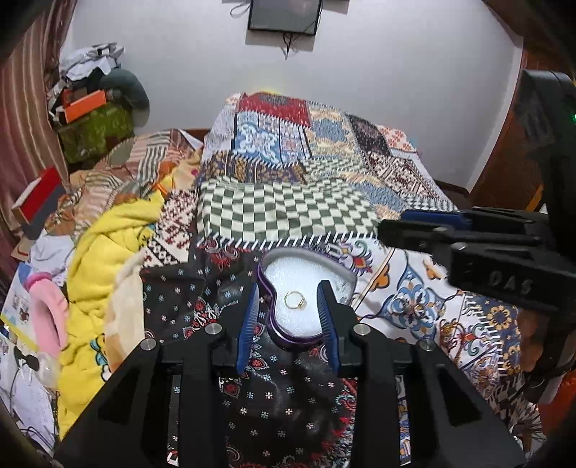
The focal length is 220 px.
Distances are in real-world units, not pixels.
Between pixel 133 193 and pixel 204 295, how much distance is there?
571 mm

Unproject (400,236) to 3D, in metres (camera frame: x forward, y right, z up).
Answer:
(0.126, 0.069, -0.003)

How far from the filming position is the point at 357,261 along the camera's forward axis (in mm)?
255

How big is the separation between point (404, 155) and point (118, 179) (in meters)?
1.04

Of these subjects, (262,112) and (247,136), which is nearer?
(247,136)

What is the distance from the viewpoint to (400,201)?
15.52 inches

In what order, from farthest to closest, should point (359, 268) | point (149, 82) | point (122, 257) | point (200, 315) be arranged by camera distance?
point (149, 82) > point (122, 257) > point (359, 268) > point (200, 315)

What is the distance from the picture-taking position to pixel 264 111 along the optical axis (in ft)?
1.97

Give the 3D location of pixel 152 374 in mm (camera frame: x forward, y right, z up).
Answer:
(51, -44, -47)

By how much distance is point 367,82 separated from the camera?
1174 mm

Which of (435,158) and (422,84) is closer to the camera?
(422,84)

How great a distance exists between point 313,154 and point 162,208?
1.363ft

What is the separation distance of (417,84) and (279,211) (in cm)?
163.7

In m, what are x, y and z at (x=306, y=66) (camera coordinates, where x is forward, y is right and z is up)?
(1.106, 0.113, 1.042)

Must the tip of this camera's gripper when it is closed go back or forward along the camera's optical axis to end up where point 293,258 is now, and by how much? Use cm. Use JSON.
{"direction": "forward", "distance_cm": 10.7}

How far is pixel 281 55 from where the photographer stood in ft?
3.42

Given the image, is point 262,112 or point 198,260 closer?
point 198,260

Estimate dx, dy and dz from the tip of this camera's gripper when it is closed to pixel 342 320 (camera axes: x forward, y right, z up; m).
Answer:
(-0.042, 0.023, -0.003)

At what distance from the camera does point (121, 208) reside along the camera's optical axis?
31.9 centimetres

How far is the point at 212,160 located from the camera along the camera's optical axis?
0.47 meters

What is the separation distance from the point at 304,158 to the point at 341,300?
0.44 m

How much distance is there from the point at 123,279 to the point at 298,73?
143.6cm

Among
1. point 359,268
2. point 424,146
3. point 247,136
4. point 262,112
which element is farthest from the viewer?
point 424,146

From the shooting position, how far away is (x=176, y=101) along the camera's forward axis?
1.18 m

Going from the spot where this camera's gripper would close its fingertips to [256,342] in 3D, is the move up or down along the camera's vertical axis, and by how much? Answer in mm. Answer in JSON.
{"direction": "down", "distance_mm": 67}

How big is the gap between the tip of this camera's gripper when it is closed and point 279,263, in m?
0.10

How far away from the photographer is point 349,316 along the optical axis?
9.1cm
